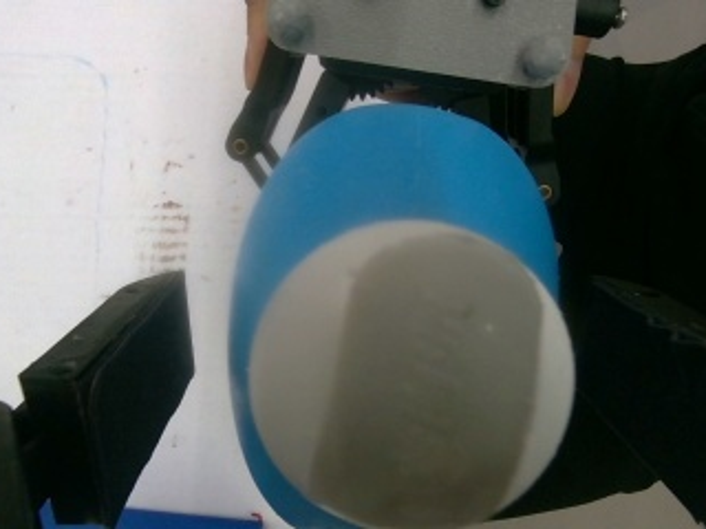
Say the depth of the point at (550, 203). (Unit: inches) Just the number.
5.6
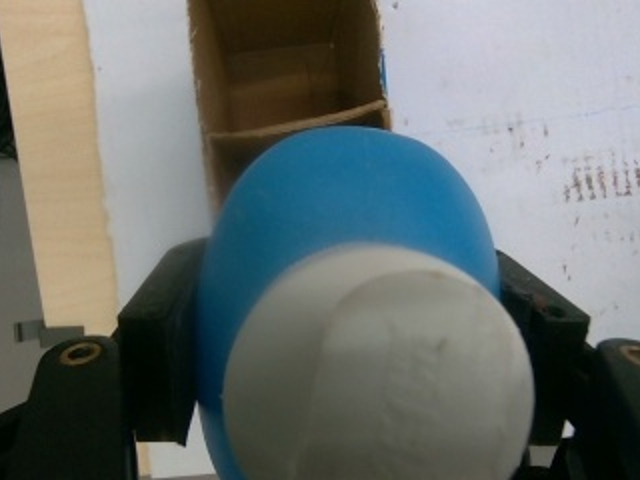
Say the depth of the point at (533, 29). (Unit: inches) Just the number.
15.5
